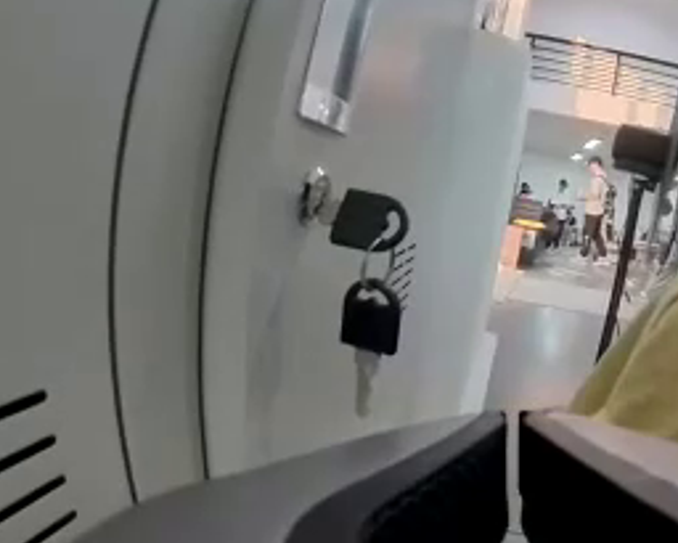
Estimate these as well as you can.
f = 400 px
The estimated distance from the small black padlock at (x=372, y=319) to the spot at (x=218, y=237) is 5.6 centimeters.
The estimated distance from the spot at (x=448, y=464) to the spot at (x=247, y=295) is 7.7 centimeters.
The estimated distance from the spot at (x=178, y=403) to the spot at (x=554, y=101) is 551.6 centimeters.
